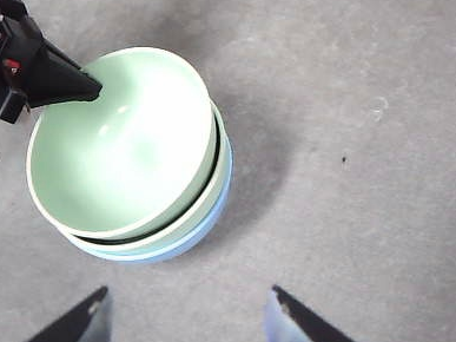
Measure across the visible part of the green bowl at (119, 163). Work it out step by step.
Actual size ≈ 13.3 cm
Opposite edges: (55, 224), (196, 72)
Size in the image = √((196 - 55)² + (224 - 72)²) = 207 px
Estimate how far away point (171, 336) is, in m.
0.377
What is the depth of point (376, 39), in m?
0.439
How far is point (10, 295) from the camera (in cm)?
41.7
